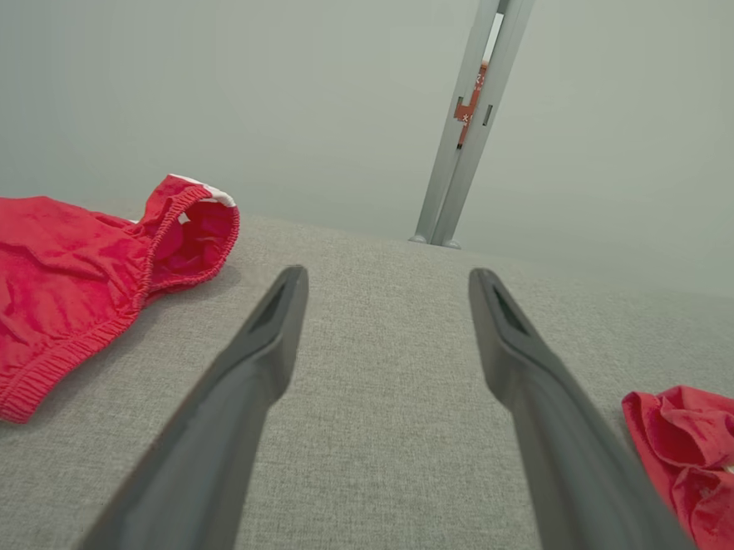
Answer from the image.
> Estimate depth: the surface at x=602, y=146.
[A] 1193 mm [B] 705 mm
[B] 705 mm
> Estimate depth: the surface at x=85, y=142.
[A] 1071 mm [B] 1687 mm [C] 680 mm
[C] 680 mm
> Estimate depth: the surface at x=335, y=419.
[A] 237 mm [B] 58 mm [C] 93 mm [D] 149 mm
[A] 237 mm
> Estimate depth: the surface at x=421, y=356.
[A] 292 mm [B] 540 mm
[A] 292 mm
